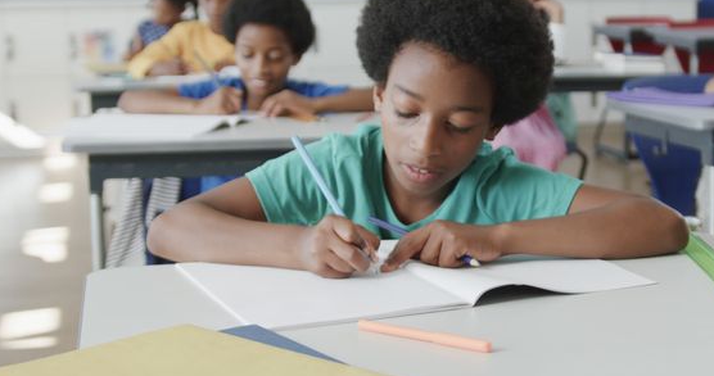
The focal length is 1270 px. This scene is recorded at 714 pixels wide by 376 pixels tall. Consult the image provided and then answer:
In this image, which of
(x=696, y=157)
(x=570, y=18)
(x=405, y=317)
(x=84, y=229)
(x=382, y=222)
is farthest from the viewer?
(x=570, y=18)

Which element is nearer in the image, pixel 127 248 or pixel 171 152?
pixel 171 152

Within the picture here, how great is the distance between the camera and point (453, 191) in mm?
1549

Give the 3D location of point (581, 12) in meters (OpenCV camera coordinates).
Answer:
(1.38, -1.08, 7.71)

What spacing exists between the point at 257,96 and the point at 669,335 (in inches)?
76.1

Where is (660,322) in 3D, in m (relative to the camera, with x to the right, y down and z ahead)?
(0.27, 0.12, 1.12)

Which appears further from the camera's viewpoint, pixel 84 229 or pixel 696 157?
pixel 84 229

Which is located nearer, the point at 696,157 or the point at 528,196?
the point at 528,196

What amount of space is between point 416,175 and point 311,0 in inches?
238

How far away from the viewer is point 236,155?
2.43 meters

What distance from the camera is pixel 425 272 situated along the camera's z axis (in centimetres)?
131

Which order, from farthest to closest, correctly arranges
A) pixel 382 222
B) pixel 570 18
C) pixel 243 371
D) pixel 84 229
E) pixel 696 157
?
pixel 570 18
pixel 84 229
pixel 696 157
pixel 382 222
pixel 243 371

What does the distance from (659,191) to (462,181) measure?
1.46m

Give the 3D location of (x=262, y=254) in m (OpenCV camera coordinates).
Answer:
(-0.10, 0.07, 1.37)

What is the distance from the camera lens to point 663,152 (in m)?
2.86

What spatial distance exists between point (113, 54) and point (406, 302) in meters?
6.30

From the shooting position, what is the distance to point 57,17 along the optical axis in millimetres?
7232

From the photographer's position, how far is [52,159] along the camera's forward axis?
23.7 ft

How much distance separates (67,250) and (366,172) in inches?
131

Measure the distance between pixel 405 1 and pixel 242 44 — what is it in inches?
57.3

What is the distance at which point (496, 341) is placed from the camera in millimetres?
1069

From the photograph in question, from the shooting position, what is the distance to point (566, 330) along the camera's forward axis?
110 centimetres

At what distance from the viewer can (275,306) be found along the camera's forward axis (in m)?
1.20
